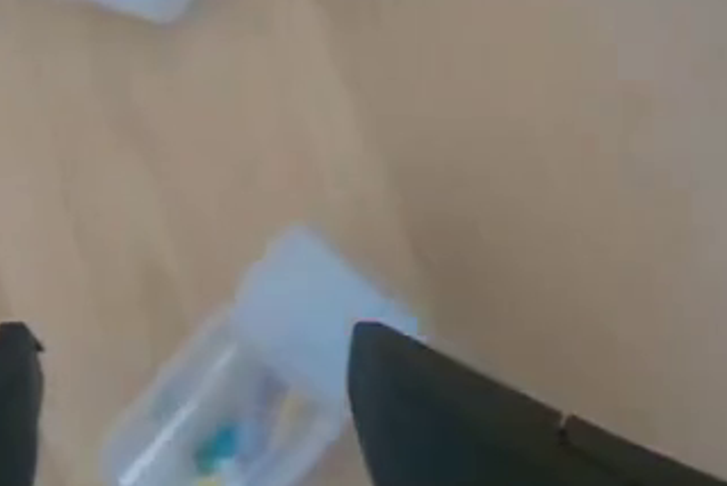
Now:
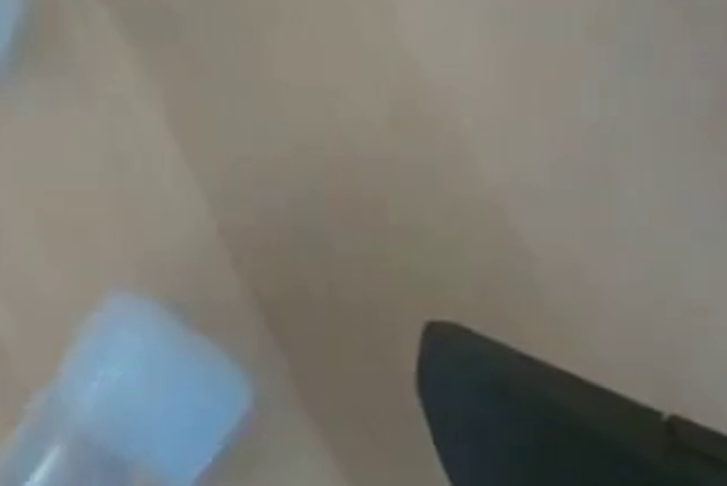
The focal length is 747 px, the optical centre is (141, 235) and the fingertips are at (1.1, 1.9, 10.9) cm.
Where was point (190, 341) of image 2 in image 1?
[343, 275]
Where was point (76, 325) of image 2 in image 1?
[236, 254]
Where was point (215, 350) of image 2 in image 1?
[365, 284]
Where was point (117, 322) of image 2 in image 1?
[276, 255]
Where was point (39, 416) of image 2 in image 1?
[201, 338]
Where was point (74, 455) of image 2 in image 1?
[232, 376]
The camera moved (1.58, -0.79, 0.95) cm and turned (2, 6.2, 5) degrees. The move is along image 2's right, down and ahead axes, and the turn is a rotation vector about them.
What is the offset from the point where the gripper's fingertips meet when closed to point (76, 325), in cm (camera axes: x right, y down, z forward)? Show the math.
Same point in image 1: (236, 254)
Lens distortion: small
Corrected for the turn = (236, 254) rotated by (-2, -6.2, -5) degrees = (157, 275)
Shift in x = 157 - 76 = 81 px
Pixels from centre = 157 - 141 = 16 px
Depth = (focal length * move right - pixels from centre * move ahead) / shift = (747 * 1.58 - 16 * 0.95) / 81 = (1180.26 - 15.2) / 81 = 1165.06 / 81 = 14.4 cm
Right of the camera = (x - centre x) * depth / focal length = (76 - 141) * 14.4 / 747 = -1.3 cm
Down from the camera = (y - centre y) * depth / focal length = (325 - 235) * 14.4 / 747 = 1.7 cm
Offset = (right, down, depth) - fingertips = (-1.3, 1.7, 14.4) - (1.1, 1.9, 10.9) = (-2.4, -0.2, 3.5) cm
Between the fingers? no
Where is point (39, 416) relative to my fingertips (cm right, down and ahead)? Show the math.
Same point in image 1: (201, 338)
Lens distortion: small
Corrected for the turn = (201, 338) rotated by (-2, -6.2, -5) degrees = (130, 362)
Shift in x = 130 - 39 = 91 px
Pixels from centre = 130 - 141 = -11 px
Depth = (focal length * move right - pixels from centre * move ahead) / shift = (747 * 1.58 - (-11) * 0.95) / 91 = (1180.26 - (-10.45)) / 91 = 1190.71 / 91 = 13.1 cm
Right of the camera = (x - centre x) * depth / focal length = (39 - 141) * 13.1 / 747 = -1.8 cm
Down from the camera = (y - centre y) * depth / focal length = (416 - 235) * 13.1 / 747 = 3.2 cm
Offset = (right, down, depth) - fingertips = (-1.8, 3.2, 13.1) - (1.1, 1.9, 10.9) = (-2.9, 1.3, 2.2) cm
Between the fingers? no
